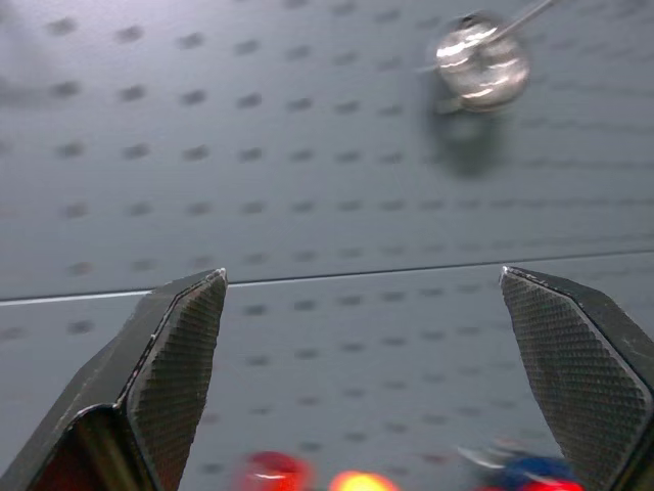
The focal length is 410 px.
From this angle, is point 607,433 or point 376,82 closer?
point 607,433

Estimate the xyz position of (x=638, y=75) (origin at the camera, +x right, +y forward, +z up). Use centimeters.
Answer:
(22.6, 28.8, 12.5)

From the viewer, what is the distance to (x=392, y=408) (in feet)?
0.794

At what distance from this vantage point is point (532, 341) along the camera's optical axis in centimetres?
9.3

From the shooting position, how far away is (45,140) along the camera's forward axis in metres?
0.180

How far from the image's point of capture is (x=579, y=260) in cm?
28.2

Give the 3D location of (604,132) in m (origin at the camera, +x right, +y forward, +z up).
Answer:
(0.198, 0.283, 0.082)

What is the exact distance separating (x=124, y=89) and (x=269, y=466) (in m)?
0.207

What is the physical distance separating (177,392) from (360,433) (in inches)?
7.41

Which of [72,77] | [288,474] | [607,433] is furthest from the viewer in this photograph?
[288,474]

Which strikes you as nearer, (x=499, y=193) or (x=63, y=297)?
(x=63, y=297)

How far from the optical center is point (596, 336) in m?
0.070

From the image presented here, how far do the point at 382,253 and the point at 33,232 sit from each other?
6.88 inches

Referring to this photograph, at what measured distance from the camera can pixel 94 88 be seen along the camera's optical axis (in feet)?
0.607

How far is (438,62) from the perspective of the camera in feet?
0.694

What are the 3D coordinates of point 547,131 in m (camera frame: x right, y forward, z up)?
(0.147, 0.266, 0.077)

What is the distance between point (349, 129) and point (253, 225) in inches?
2.97

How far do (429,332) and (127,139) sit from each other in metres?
0.198

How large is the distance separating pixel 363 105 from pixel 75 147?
147 mm

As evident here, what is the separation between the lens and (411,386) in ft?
0.803

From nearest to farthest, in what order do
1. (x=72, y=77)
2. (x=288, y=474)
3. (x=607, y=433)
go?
(x=607, y=433) → (x=72, y=77) → (x=288, y=474)

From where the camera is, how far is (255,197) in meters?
0.211

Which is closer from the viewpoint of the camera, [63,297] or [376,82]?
[63,297]
